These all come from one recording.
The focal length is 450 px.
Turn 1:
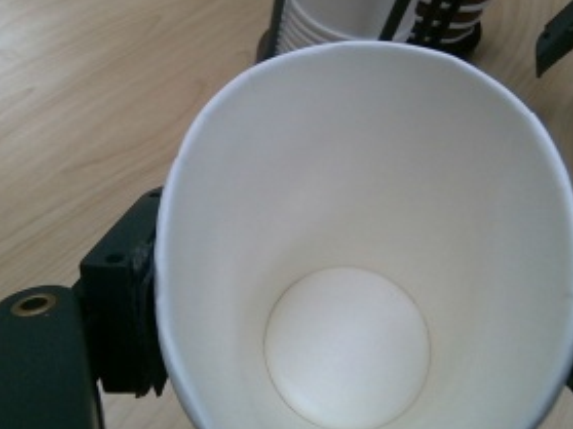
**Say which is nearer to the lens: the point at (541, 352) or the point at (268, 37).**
the point at (541, 352)

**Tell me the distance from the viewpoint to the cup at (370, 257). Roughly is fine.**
126 millimetres

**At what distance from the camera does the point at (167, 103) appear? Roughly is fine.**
262 millimetres

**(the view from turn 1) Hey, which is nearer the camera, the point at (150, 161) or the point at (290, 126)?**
the point at (290, 126)

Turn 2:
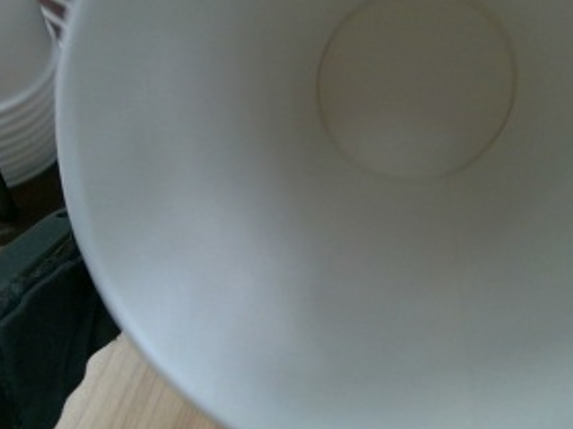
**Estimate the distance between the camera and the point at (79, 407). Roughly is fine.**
167 millimetres

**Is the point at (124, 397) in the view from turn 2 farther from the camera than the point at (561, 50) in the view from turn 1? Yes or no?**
no

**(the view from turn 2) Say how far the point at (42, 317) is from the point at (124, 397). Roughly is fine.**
129 millimetres

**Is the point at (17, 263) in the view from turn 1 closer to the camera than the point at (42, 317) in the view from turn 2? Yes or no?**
no

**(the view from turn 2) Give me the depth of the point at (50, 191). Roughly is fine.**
195 millimetres

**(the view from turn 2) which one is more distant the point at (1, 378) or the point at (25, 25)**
the point at (25, 25)

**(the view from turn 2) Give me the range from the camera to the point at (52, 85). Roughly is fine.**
175 millimetres

